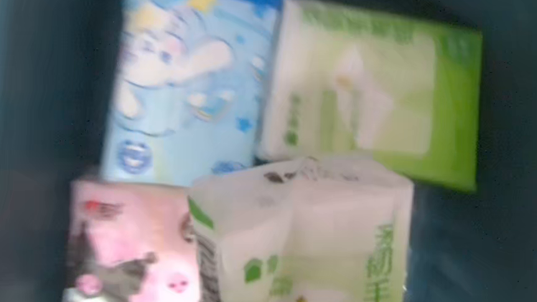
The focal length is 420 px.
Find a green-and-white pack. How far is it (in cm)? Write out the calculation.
Pixel: (375, 87)
Opposite edges: (273, 76), (478, 108)
Size in the image = sqrt((478 - 273)^2 + (108 - 76)^2) = 207 px
Real size: about 7.2 cm
Depth = focal length * real size / size in the image = 420 * 7.2 / 207 = 14.6 cm
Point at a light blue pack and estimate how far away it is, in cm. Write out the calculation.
Pixel: (201, 9)
Opposite edges: (118, 63), (266, 83)
Size in the image = sqrt((266 - 118)^2 + (83 - 63)^2) = 149 px
Real size: about 4.8 cm
Depth = focal length * real size / size in the image = 420 * 4.8 / 149 = 13.5 cm
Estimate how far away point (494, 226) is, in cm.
13.7
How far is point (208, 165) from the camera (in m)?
0.139
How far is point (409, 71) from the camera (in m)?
0.141
